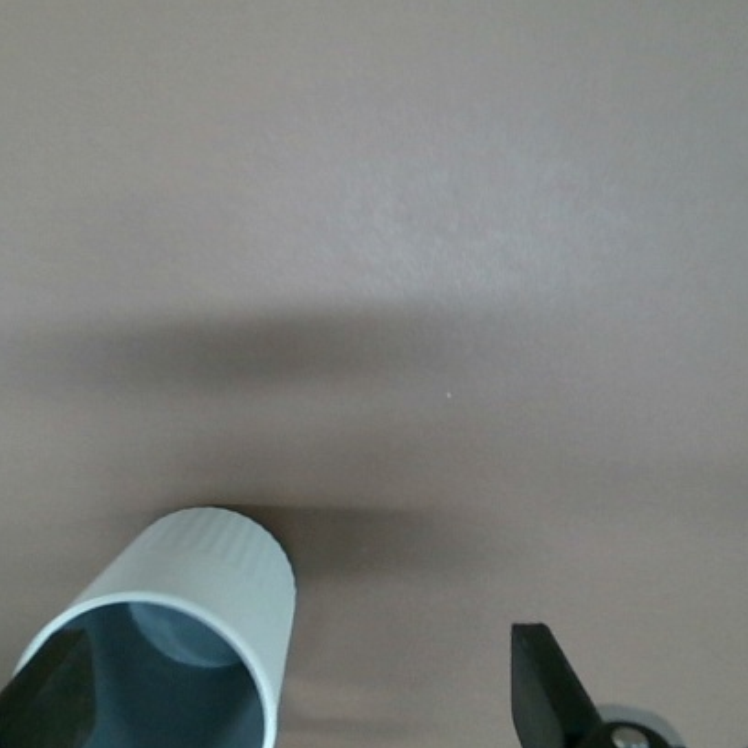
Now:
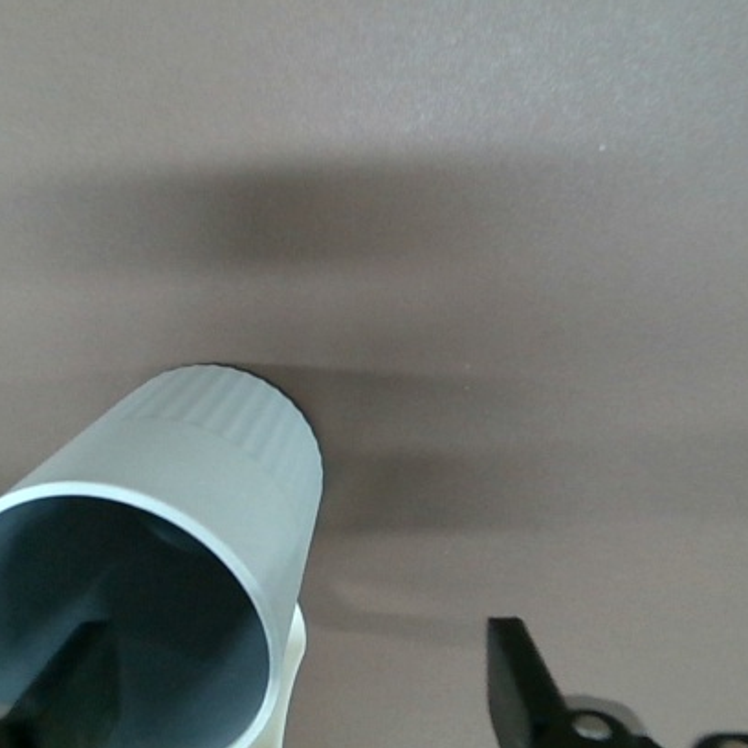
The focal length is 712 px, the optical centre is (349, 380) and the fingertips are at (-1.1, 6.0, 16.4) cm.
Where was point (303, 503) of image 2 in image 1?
[283, 611]
